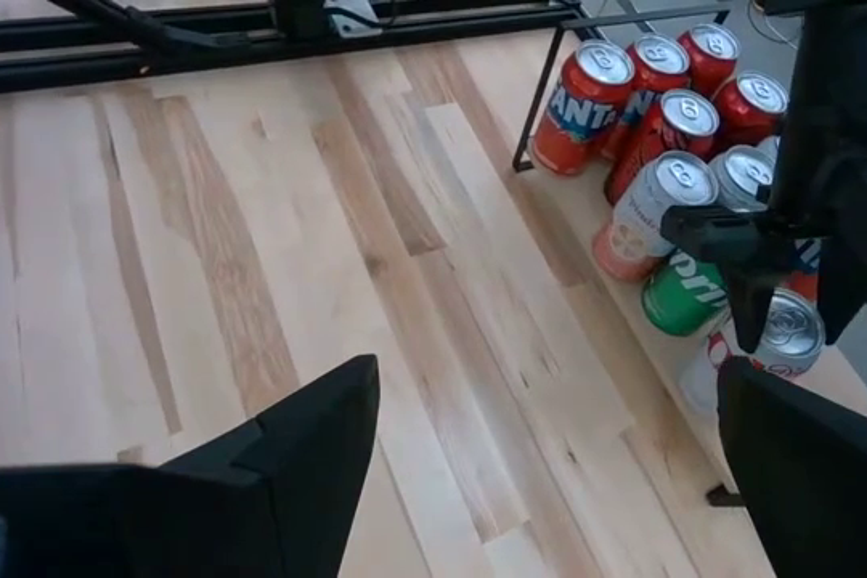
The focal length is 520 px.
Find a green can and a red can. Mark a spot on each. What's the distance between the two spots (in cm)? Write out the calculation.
Green can: at (683, 294), depth ≈ 43.4 cm
Red can: at (679, 122), depth ≈ 44.2 cm
Gap in the image plane ≈ 14.7 cm
Depth gap = 44.2 - 43.4 = 0.8 cm
Total distance = √(gap in the image plane² + depth gap²) = √(14.7² + 0.8²) = 14.7 cm
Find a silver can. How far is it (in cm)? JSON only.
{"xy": [787, 354], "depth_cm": 34.8}
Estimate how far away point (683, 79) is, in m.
0.476
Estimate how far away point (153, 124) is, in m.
0.511
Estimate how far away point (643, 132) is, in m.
0.469
